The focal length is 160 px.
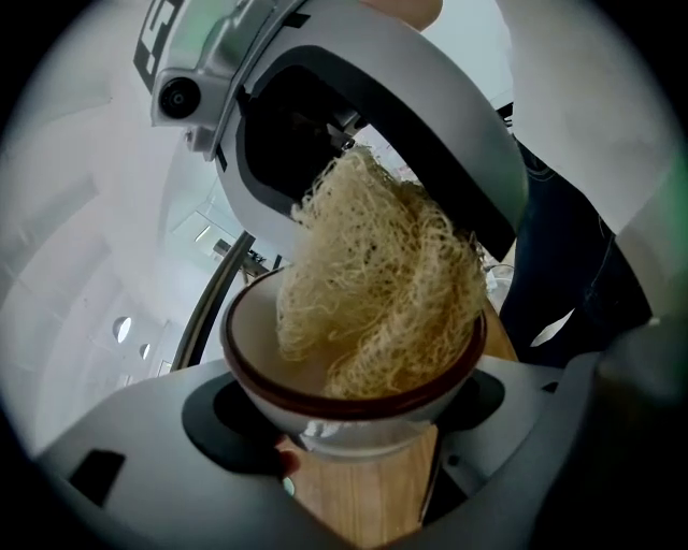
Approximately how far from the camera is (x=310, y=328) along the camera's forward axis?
0.066 meters

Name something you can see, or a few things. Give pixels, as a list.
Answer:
- cup (258,345)

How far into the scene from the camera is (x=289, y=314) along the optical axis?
0.205ft

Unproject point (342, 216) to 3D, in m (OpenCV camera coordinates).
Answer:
(-0.001, -0.019, 0.053)

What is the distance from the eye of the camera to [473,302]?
0.046m

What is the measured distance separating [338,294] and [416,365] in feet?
0.117

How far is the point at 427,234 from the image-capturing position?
1.89 inches

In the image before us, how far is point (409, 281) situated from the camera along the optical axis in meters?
0.050

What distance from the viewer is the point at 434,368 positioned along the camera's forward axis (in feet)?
0.148

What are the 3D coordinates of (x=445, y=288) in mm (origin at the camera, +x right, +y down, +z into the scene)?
(30, 5, 44)

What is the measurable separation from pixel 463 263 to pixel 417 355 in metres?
0.033

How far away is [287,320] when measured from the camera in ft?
0.211

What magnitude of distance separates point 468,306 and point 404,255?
2.8 cm

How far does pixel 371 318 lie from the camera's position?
60 millimetres
